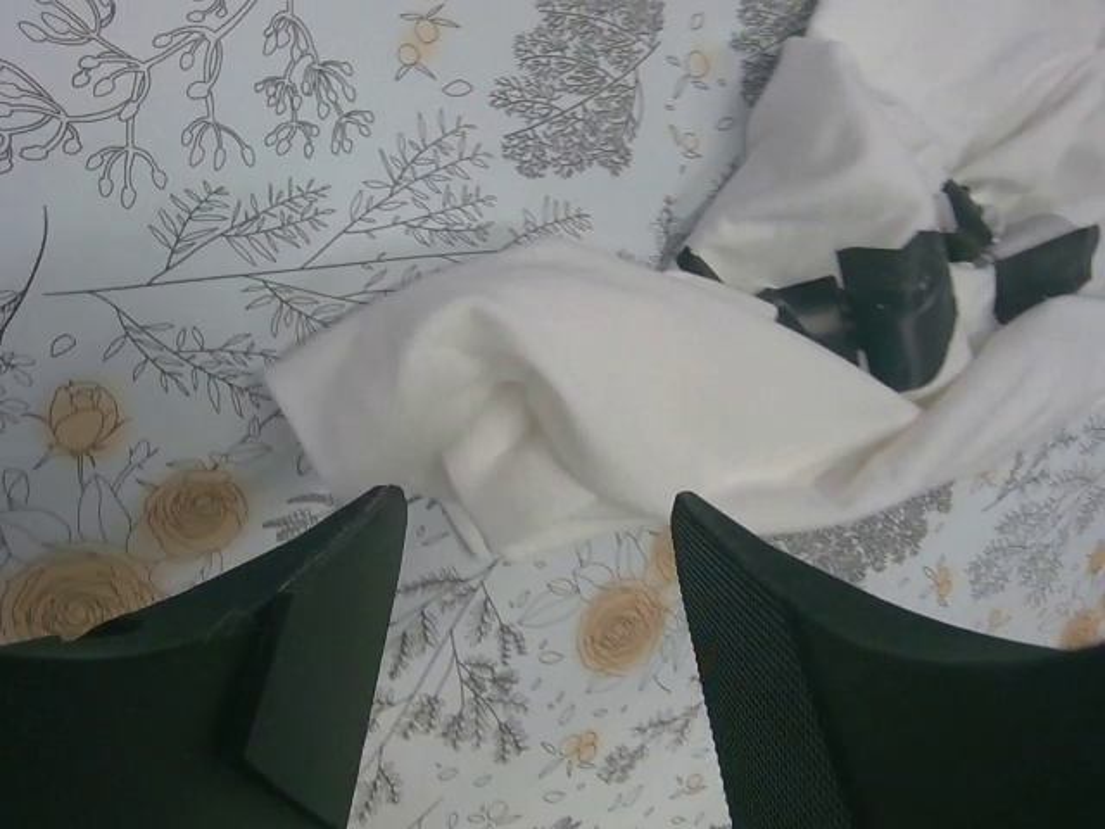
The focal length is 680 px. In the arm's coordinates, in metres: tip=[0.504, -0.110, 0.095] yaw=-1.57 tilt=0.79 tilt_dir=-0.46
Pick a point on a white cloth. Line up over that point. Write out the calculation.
White cloth: at (549, 387)
Where the gripper would land: (464, 454)
Gap right in the picture ≈ 0.019 m
Gap up in the picture ≈ 0.020 m
Picture right, in the arm's axes = (cos(yaw), sin(yaw)) = (cos(-1.57), sin(-1.57)) = (0.001, -1.000)
Picture up, in the arm's axes = (-sin(yaw), cos(yaw)) = (1.000, 0.001)
Move = gap right × picture right + gap up × picture up = 0.019 × (0.001, -1.000) + 0.020 × (1.000, 0.001) = (0.020, -0.019) m
Goal = tip + move = (0.504, -0.110) + (0.020, -0.019) = (0.524, -0.129) m
Distance to move = √(0.020² + (-0.019)²) = 0.028 m
Lined up to begin with (within 0.02 m)? 0.028 ≥ 0.02, so no
